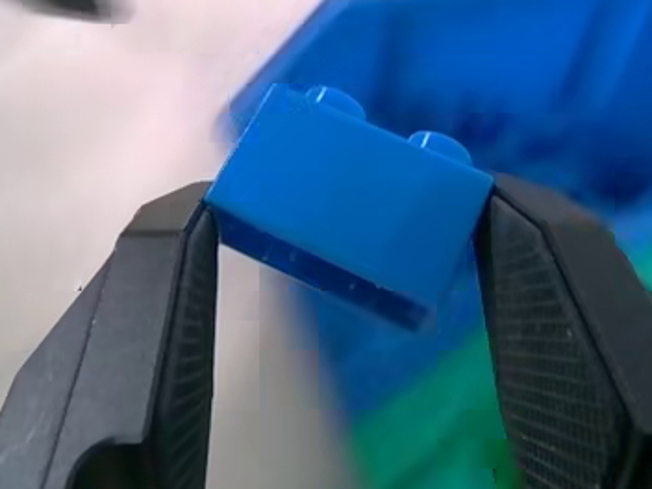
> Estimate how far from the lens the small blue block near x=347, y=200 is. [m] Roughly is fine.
0.09 meters.
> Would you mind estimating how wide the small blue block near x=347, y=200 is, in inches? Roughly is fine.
1 inch.
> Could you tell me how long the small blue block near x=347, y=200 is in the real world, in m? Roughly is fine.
0.03 meters.
